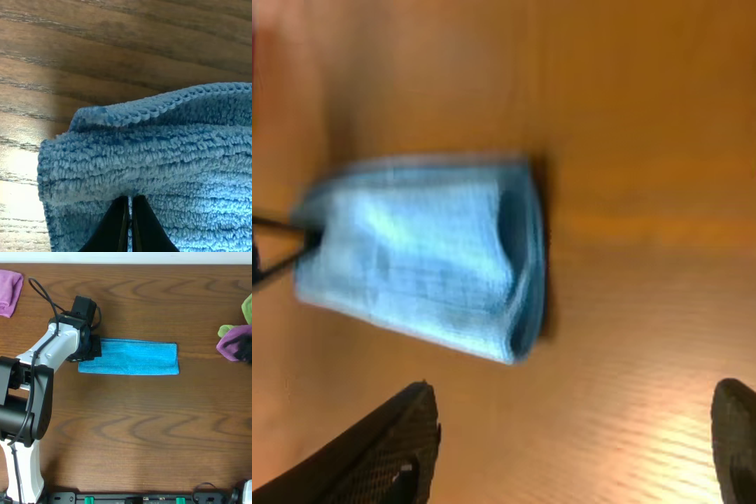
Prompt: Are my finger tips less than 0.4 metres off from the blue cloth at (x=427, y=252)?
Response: yes

